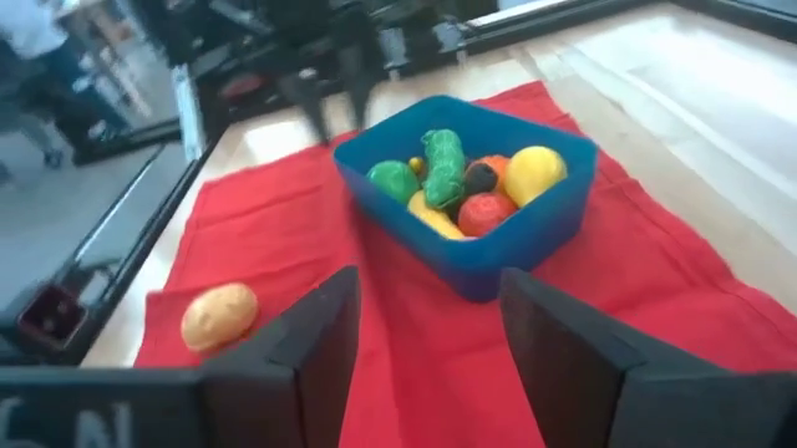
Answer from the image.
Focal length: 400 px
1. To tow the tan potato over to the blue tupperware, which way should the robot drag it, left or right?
Right
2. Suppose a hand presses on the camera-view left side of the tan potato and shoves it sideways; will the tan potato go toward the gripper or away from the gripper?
Toward the gripper
